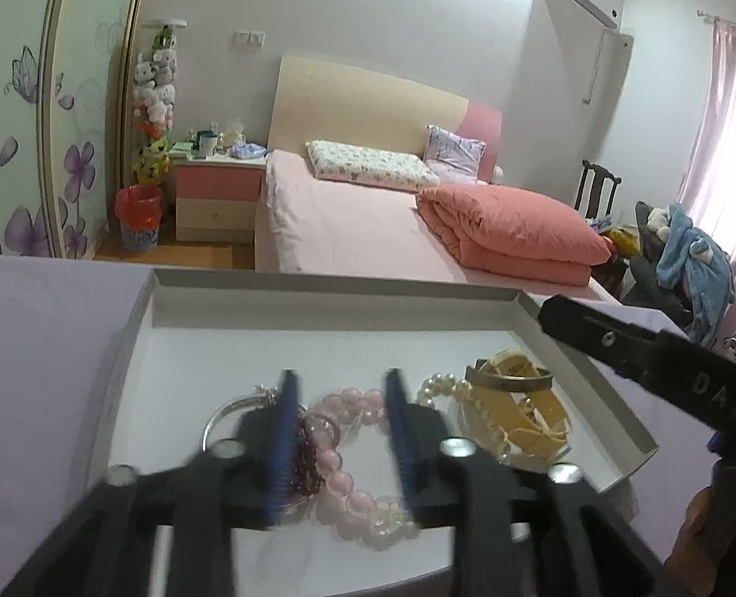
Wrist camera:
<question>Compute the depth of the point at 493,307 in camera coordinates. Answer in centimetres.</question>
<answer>32.6 cm</answer>
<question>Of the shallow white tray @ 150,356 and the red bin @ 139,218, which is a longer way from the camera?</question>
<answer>the red bin</answer>
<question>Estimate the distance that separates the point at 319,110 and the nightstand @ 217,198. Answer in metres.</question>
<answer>0.742 m</answer>
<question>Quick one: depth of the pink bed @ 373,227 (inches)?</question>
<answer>50.4 in</answer>
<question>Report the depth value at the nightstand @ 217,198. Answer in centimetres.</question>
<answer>164.3 cm</answer>
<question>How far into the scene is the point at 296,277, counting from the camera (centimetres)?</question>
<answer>25.8 cm</answer>
